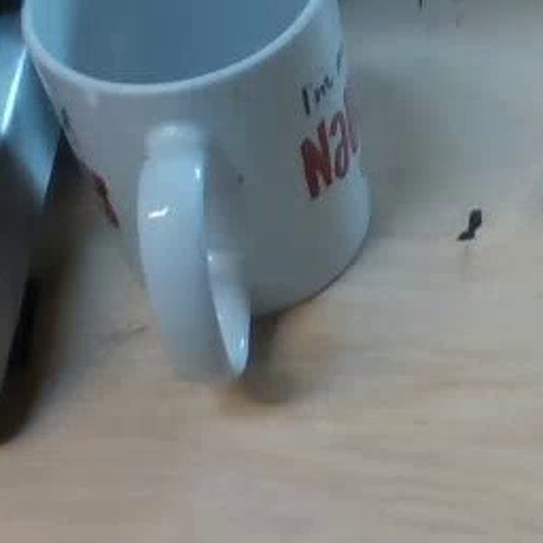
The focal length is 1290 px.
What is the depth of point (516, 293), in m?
0.382
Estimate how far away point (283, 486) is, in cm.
35.3
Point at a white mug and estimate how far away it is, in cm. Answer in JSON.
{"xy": [208, 94], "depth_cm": 31.5}
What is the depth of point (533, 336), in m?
0.372
